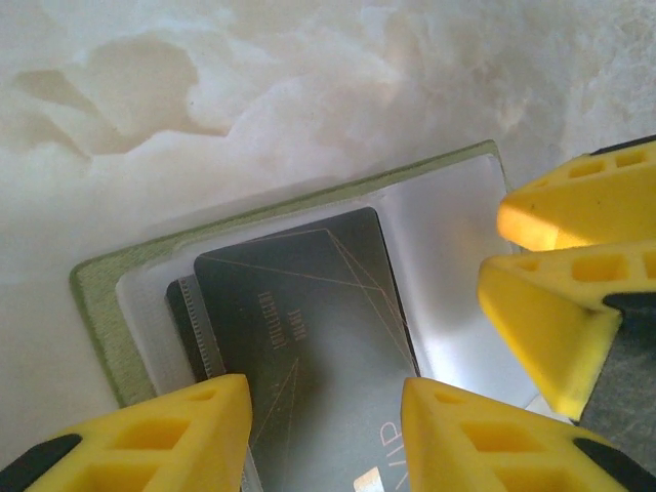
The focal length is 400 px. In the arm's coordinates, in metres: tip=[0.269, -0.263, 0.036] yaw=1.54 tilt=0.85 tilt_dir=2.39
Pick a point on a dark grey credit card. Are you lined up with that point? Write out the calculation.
Dark grey credit card: at (297, 308)
Spot straight below the gripper: (276, 382)
Offset right in the picture ≈ 0.006 m
Offset up in the picture ≈ 0.020 m
Picture right, in the arm's axes = (cos(yaw), sin(yaw)) = (cos(1.54), sin(1.54)) = (0.031, 1.000)
Picture up, in the arm's axes = (-sin(yaw), cos(yaw)) = (-1.000, 0.031)
Move = offset right × picture right + offset up × picture up = 0.006 × (0.031, 1.000) + 0.020 × (-1.000, 0.031) = (-0.020, 0.007) m
Target = tip + move = (0.269, -0.263) + (-0.020, 0.007) = (0.249, -0.256) m
Distance to move = √((-0.020)² + 0.007²) = 0.021 m
Lined up (within 0.02 m)? 0.021 ≥ 0.02, so no
